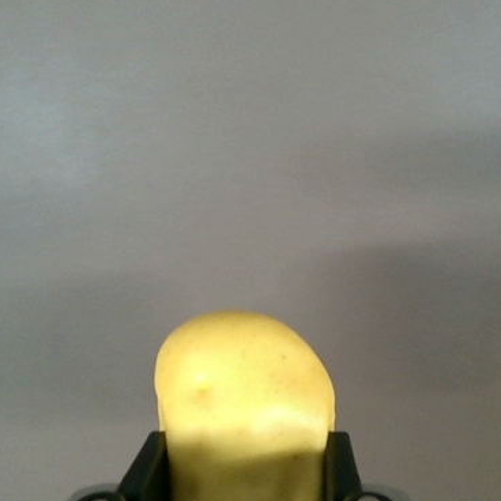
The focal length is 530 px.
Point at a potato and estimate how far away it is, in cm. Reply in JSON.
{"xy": [245, 396], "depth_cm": 13.6}
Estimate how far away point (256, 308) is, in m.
0.320
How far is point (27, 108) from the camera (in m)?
0.293
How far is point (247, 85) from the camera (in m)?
0.288
